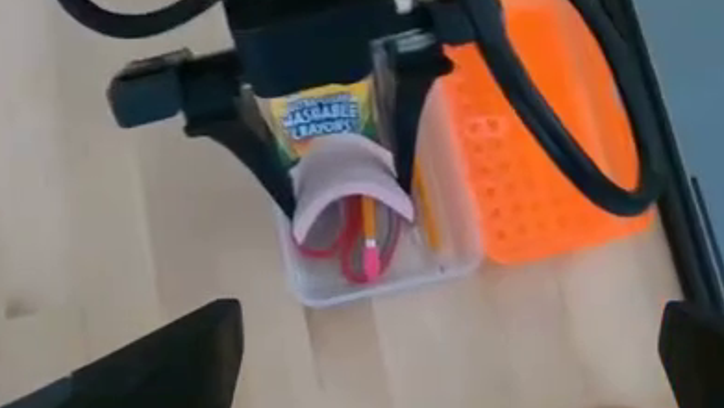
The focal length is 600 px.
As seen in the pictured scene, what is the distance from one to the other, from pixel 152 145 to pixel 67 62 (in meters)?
0.09

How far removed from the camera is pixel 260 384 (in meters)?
0.40

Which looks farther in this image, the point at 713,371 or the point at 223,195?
the point at 223,195

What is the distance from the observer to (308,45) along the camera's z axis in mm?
223

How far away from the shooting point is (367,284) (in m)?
0.42

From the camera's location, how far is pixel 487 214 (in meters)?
0.45

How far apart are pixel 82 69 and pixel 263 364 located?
245 mm

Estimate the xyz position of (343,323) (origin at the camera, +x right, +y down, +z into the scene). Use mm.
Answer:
(-12, 84, 420)

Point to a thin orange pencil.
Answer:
[424, 210]

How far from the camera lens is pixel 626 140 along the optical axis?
0.46 meters

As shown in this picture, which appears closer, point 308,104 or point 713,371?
point 713,371

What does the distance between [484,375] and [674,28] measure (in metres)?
1.43

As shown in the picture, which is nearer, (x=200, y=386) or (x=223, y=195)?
(x=200, y=386)

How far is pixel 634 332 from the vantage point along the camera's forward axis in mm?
446

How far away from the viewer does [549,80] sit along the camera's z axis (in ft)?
1.58

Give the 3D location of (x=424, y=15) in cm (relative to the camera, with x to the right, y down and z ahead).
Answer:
(2.9, -8.5, 27.3)

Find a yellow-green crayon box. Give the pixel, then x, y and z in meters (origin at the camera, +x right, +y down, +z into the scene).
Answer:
(312, 117), at (-0.033, -0.057, 0.408)

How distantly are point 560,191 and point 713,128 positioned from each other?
126.1cm

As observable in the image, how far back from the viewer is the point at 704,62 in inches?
59.47
